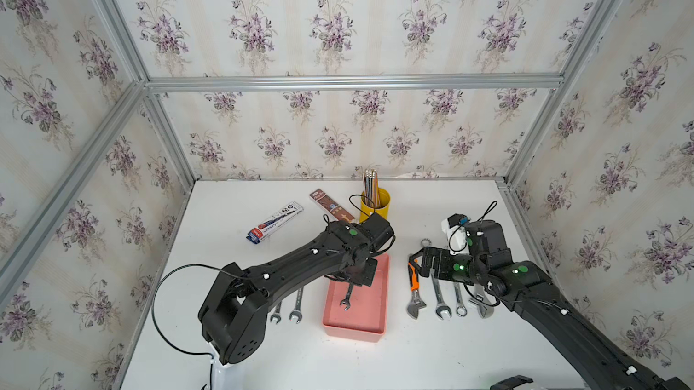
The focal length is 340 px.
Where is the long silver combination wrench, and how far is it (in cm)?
(443, 306), 91.9 cm
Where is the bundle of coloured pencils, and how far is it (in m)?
(372, 180), 1.015 m
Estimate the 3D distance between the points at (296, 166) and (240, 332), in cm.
82.6
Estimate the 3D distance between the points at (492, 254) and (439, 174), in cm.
69.5
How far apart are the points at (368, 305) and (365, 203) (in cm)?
30.6
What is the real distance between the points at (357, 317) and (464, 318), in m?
0.29
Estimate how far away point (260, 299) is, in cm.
47.0
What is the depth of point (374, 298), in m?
0.92
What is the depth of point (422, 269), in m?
0.72
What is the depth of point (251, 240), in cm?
105.6
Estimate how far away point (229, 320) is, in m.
0.50
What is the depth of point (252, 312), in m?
0.46
